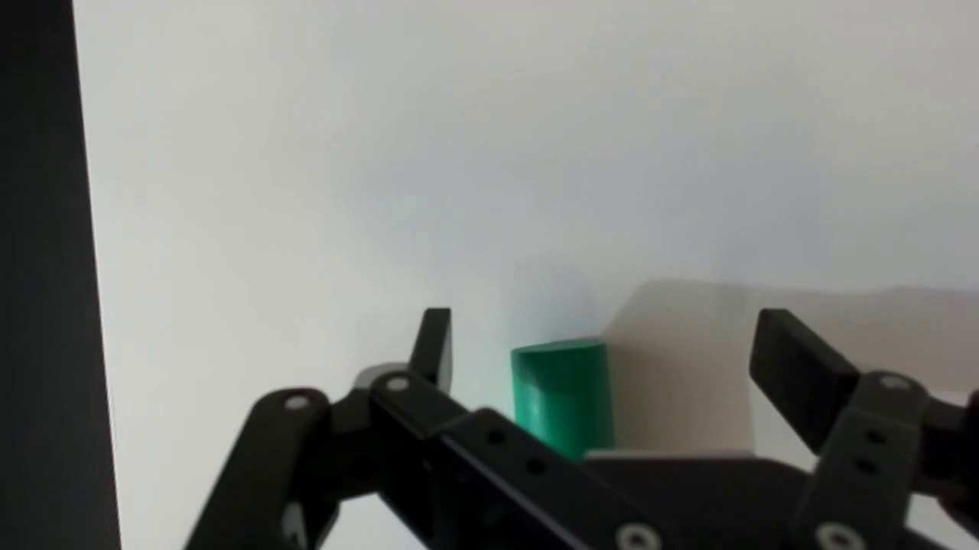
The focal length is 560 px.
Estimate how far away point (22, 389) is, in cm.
20.6
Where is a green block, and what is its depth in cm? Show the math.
Position in the image: (562, 390)
Opposite edges: (515, 405), (610, 396)
Span in pixels = √((610 − 515)² + (405 − 396)²) = 95 px
Physical span ≈ 2.7 cm
Depth = focal length × physical span / span in pixels = 560 × 2.7 / 95 = 15.9 cm
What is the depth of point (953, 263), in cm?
17.4
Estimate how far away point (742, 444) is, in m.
0.18
